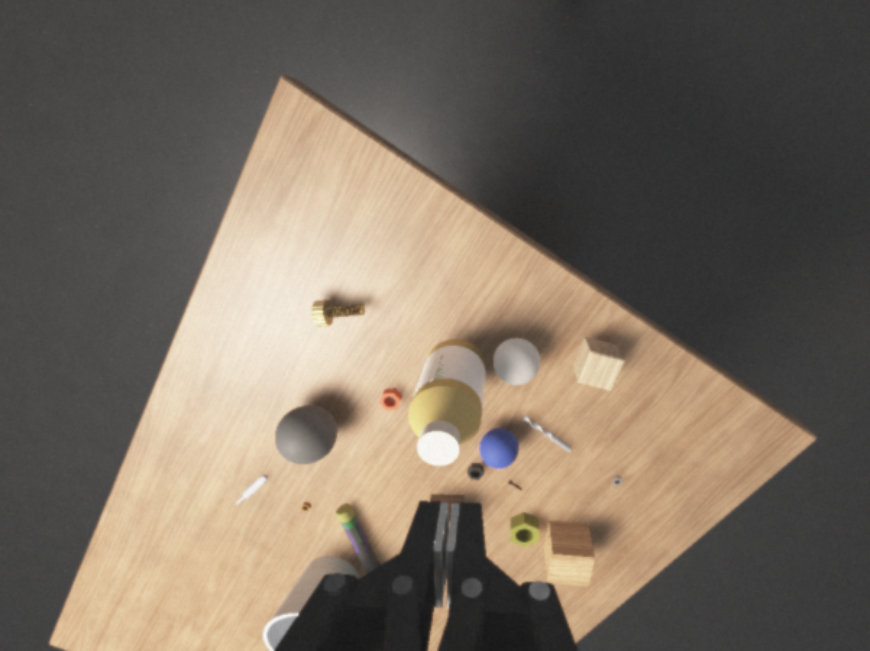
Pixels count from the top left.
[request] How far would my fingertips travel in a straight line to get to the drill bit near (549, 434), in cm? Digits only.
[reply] 33.9
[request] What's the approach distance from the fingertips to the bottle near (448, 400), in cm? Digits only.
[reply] 19.0
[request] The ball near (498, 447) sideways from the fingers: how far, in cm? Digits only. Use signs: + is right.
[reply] 1.3
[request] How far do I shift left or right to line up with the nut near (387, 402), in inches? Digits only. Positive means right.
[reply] -3.9
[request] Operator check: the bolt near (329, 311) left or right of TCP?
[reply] left
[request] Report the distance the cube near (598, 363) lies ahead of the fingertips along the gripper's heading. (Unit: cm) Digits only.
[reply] 25.2
